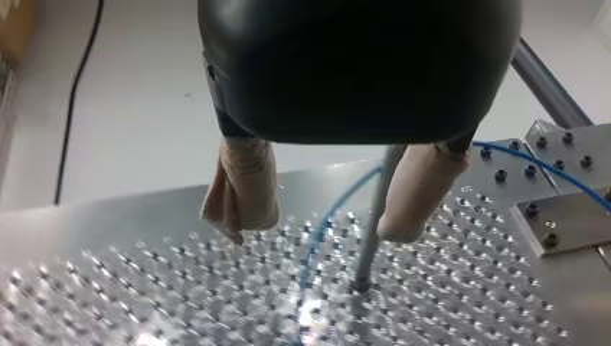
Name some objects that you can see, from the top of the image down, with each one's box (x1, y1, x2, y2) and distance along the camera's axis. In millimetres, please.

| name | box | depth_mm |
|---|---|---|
| gray metal rod | [512, 39, 594, 128] | 536 |
| metal bracket plate | [526, 124, 611, 193] | 422 |
| gray metal rod | [353, 146, 406, 291] | 213 |
| blue tube | [295, 166, 382, 345] | 356 |
| metal bracket plate | [512, 193, 611, 255] | 369 |

